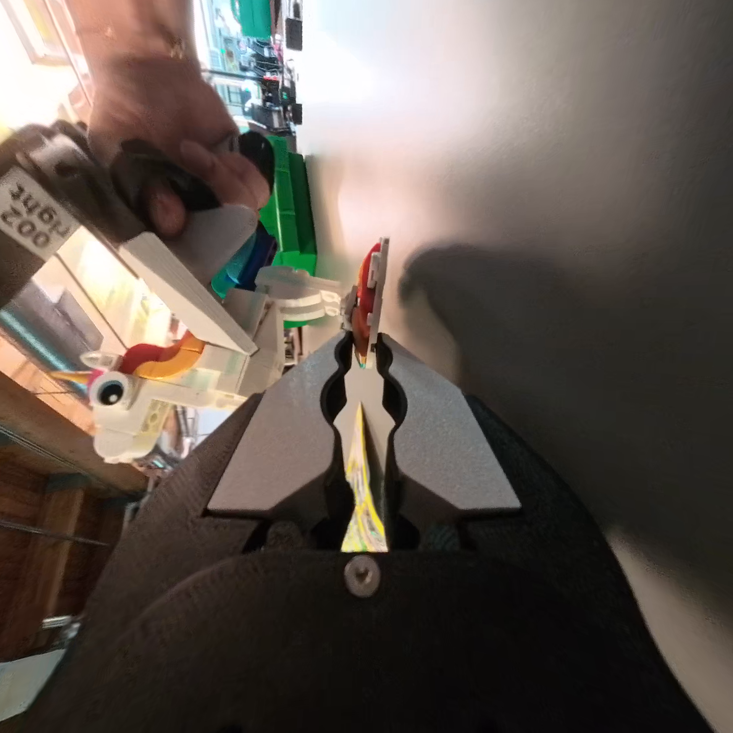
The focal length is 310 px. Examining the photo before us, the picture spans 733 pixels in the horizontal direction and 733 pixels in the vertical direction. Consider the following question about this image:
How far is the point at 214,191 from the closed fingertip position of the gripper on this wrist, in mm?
118

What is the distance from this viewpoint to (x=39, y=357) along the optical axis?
2.522 m

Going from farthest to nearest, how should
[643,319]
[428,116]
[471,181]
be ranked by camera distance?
[428,116] → [471,181] → [643,319]

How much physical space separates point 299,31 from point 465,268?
1333 mm

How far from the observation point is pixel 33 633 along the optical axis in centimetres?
274.1

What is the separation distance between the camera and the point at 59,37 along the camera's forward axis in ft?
11.887

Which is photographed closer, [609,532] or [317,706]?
[317,706]

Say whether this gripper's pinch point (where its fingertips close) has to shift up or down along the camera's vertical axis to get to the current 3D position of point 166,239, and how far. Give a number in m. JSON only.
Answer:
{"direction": "up", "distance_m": 0.042}

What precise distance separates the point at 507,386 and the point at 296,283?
0.112 meters

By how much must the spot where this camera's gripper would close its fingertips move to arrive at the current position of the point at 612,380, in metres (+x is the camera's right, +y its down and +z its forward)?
(0.051, 0.018, -0.088)

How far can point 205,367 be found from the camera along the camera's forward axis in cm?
13.3

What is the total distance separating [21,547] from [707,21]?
4855mm

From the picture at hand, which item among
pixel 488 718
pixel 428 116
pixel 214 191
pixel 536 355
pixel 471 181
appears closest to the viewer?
pixel 488 718

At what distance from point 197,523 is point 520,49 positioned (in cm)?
13.6

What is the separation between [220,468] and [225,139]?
20.6 cm

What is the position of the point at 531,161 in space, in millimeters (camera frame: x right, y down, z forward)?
(42, -52, 79)

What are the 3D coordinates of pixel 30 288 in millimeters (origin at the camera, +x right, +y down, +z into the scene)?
(-2505, -585, 2294)

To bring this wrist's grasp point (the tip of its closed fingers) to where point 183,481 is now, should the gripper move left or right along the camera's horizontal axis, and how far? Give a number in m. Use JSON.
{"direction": "left", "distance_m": 0.041}

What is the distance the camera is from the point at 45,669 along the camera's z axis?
2410mm

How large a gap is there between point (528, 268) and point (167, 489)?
0.103 meters

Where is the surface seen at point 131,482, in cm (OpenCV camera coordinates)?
(-319.6, 157.9, 417.6)

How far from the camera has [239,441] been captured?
0.079 m

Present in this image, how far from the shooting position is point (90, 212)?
122 mm

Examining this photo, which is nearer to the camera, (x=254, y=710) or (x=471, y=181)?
(x=254, y=710)

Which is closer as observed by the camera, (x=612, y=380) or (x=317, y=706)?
(x=317, y=706)

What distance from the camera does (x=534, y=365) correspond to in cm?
8.3

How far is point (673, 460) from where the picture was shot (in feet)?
0.180
